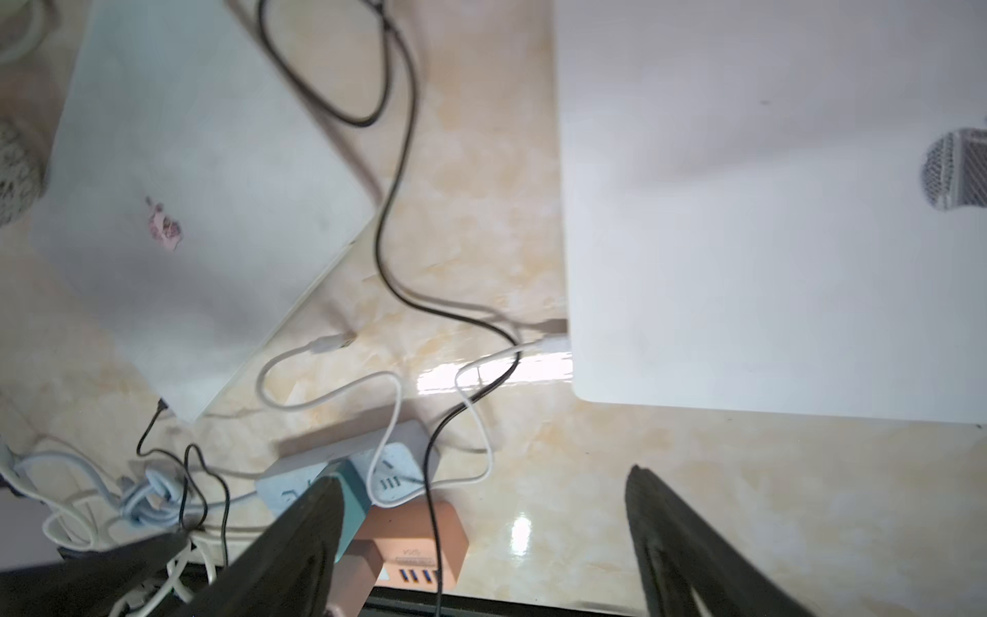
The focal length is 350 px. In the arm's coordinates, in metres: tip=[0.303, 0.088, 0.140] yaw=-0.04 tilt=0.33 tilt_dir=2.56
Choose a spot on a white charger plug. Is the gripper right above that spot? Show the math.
White charger plug: pixel (553, 341)
Spot straight below the gripper: (545, 325)
Gap right in the image ≈ 0.006 m
Gap up in the image ≈ -0.011 m
Image right, in the arm's axes = (cos(yaw), sin(yaw)) = (cos(-0.04), sin(-0.04)) = (0.999, -0.040)
Image up, in the arm's axes = (-sin(yaw), cos(yaw)) = (0.040, 0.999)
Move = gap right * image right + gap up * image up = 0.006 * (0.999, -0.040) + (-0.011) * (0.040, 0.999) = (0.006, -0.011) m
New position = tip + move = (0.303, 0.088) + (0.006, -0.011) = (0.309, 0.077) m
Length of the move = sqrt(0.006^2 + (-0.011)^2) = 0.013 m
Lined up (within 0.02 m)? 0.013 < 0.02, so yes
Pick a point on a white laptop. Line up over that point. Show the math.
White laptop: pixel (748, 214)
Spot straight below the gripper: (545, 325)
Gap right in the image ≈ 0.093 m
Gap up in the image ≈ 0.066 m
Image right, in the arm's axes = (cos(yaw), sin(yaw)) = (cos(-0.04), sin(-0.04)) = (0.999, -0.040)
Image up, in the arm's axes = (-sin(yaw), cos(yaw)) = (0.040, 0.999)
Move = gap right * image right + gap up * image up = 0.093 * (0.999, -0.040) + 0.066 * (0.040, 0.999) = (0.096, 0.062) m
New position = tip + move = (0.303, 0.088) + (0.096, 0.062) = (0.399, 0.150) m
Length of the move = sqrt(0.096^2 + 0.062^2) = 0.114 m
Lined up before moving (within 0.02 m)? 0.114 >= 0.02, so no
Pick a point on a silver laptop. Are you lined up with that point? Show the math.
Silver laptop: pixel (186, 186)
Spot straight below the gripper: (545, 325)
Gap right in the image ≈ -0.251 m
Gap up in the image ≈ 0.074 m
Image right, in the arm's axes = (cos(yaw), sin(yaw)) = (cos(-0.04), sin(-0.04)) = (0.999, -0.040)
Image up, in the arm's axes = (-sin(yaw), cos(yaw)) = (0.040, 0.999)
Move = gap right * image right + gap up * image up = -0.251 * (0.999, -0.040) + 0.074 * (0.040, 0.999) = (-0.248, 0.084) m
New position = tip + move = (0.303, 0.088) + (-0.248, 0.084) = (0.055, 0.172) m
Length of the move = sqrt((-0.248)^2 + 0.084^2) = 0.262 m
Lined up (within 0.02 m)? 0.262 >= 0.02, so no
